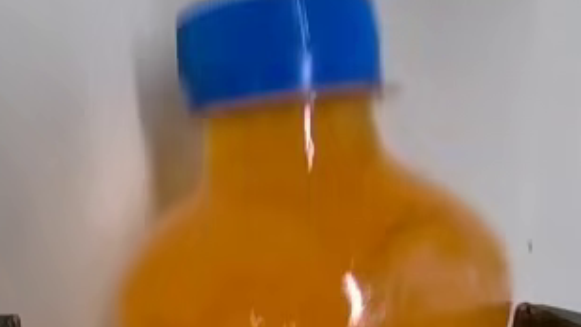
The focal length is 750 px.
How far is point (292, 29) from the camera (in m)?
0.101
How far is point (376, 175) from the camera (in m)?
0.097
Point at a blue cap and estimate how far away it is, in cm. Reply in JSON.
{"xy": [299, 34], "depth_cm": 10.1}
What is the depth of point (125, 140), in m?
0.124
